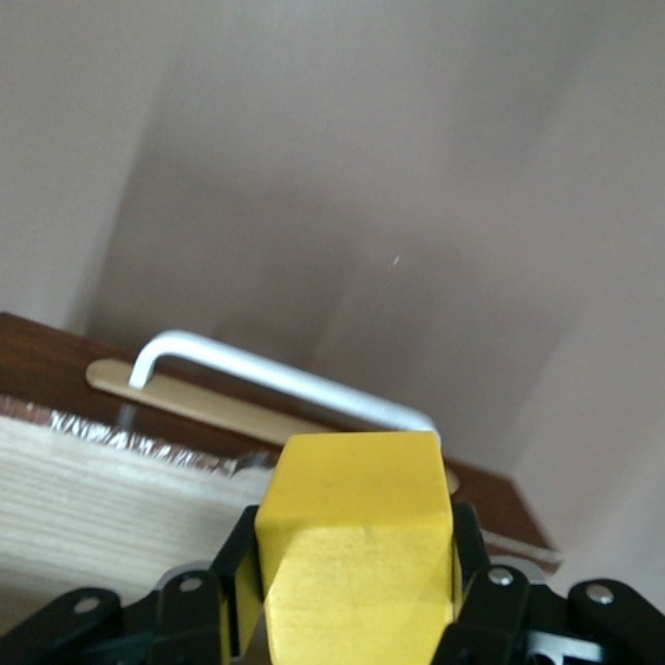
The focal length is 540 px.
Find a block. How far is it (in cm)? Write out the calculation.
Position in the image: (351, 532)
Endpoints: (259, 548), (453, 548)
Span in pixels = 453 - 259 = 194 px
Physical span ≈ 4.8 cm
Depth = focal length * physical span / span in pixels = 540 * 4.8 / 194 = 13.4 cm
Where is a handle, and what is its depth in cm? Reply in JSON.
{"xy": [279, 383], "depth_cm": 27.4}
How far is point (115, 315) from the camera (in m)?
0.40
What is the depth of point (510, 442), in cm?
48.8
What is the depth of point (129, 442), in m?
0.23
